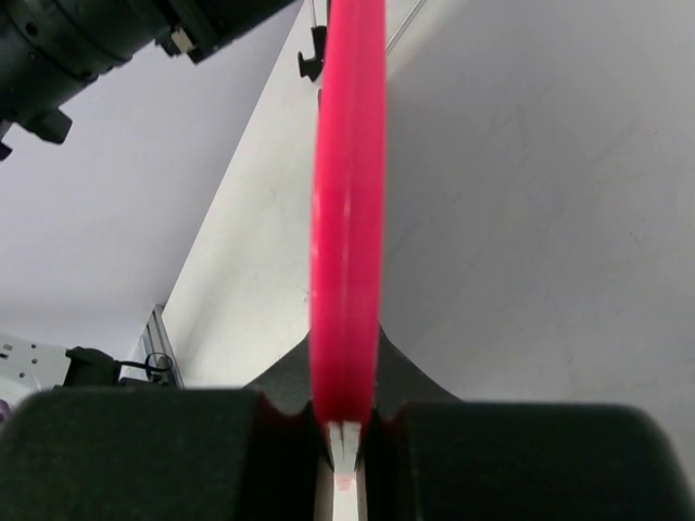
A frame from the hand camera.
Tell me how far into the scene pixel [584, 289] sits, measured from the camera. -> approx. 7.9 inches
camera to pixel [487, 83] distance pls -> approx. 12.0 inches
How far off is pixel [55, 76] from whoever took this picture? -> approx. 8.9 inches
